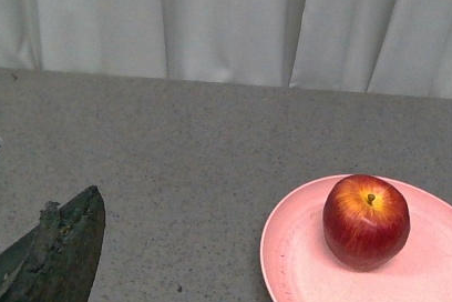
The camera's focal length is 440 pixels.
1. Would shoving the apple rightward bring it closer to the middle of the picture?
No
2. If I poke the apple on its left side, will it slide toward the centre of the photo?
No
